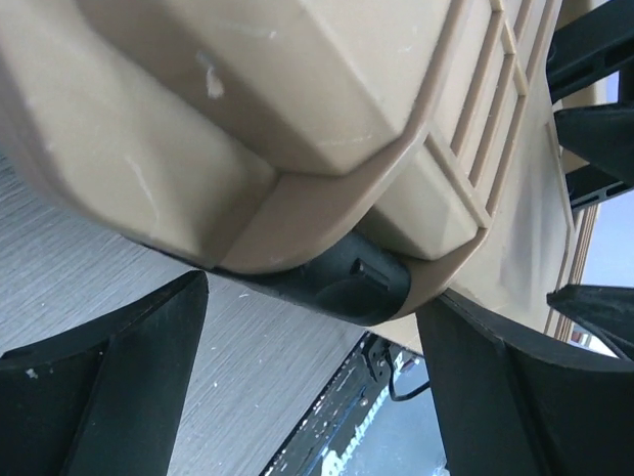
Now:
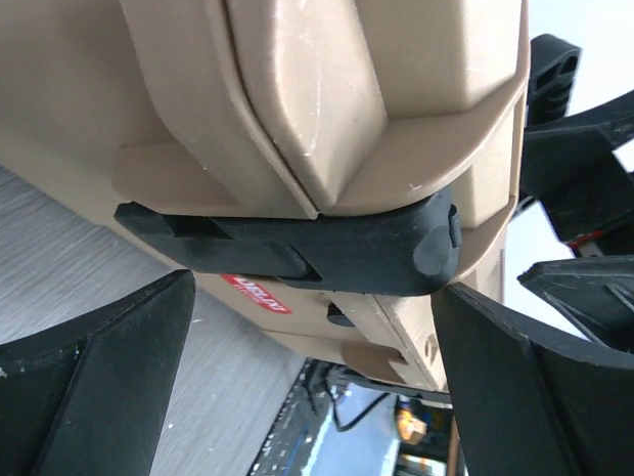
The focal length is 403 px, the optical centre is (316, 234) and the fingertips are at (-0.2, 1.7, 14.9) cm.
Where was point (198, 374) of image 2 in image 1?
[244, 342]
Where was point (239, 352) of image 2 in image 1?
[290, 323]
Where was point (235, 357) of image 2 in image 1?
[285, 328]
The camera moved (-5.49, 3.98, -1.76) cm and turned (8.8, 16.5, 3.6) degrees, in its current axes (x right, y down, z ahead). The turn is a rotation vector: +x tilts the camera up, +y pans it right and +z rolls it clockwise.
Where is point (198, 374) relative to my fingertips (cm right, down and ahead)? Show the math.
Match in image 1: (244, 342)
Lens distortion: small
Corrected for the turn = (244, 342) rotated by (-8.8, -16.5, -3.6) degrees = (116, 437)
Parallax in x = 116 - 198 = -82 px
Pixels from centre = 116 - 316 = -200 px
Depth = (focal length * move right - pixels from centre * move ahead) / parallax = (403 * (-5.49) - (-200) * (-1.76)) / (-82) = (-2212.47 - 352) / (-82) = -2564.47 / (-82) = 31.3 cm
Right of the camera = (x - centre x) * depth / focal length = (198 - 316) * 31.3 / 403 = -9.2 cm
Down from the camera = (y - centre y) * depth / focal length = (374 - 234) * 31.3 / 403 = 10.9 cm
From the fingertips = (right, down, depth) - fingertips = (-9.2, 10.9, 31.3) - (-0.2, 1.7, 14.9) = (-9.0, 9.2, 16.4) cm
Would the fingertips close on that exact spot? no
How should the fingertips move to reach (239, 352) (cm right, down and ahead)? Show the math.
Match in image 1: (290, 323)
Lens distortion: small
Corrected for the turn = (290, 323) rotated by (-8.8, -16.5, -3.6) degrees = (172, 405)
Parallax in x = 172 - 239 = -67 px
Pixels from centre = 172 - 316 = -144 px
Depth = (focal length * move right - pixels from centre * move ahead) / parallax = (403 * (-5.49) - (-144) * (-1.76)) / (-67) = (-2212.47 - 253.44) / (-67) = -2465.91 / (-67) = 36.8 cm
Right of the camera = (x - centre x) * depth / focal length = (239 - 316) * 36.8 / 403 = -7.0 cm
Down from the camera = (y - centre y) * depth / focal length = (352 - 234) * 36.8 / 403 = 10.8 cm
From the fingertips = (right, down, depth) - fingertips = (-7.0, 10.8, 36.8) - (-0.2, 1.7, 14.9) = (-6.8, 9.1, 21.9) cm
Would the fingertips close on that exact spot? no
